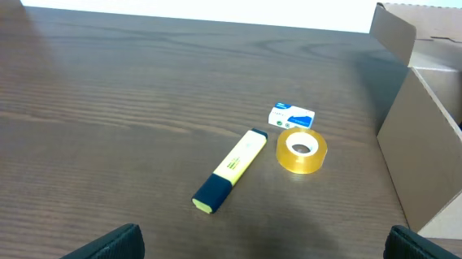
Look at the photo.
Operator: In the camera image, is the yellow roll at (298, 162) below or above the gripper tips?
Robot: Above.
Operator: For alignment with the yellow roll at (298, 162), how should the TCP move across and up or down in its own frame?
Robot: 39 mm to the right and 67 mm down.
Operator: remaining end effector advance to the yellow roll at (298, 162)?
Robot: 174 mm.
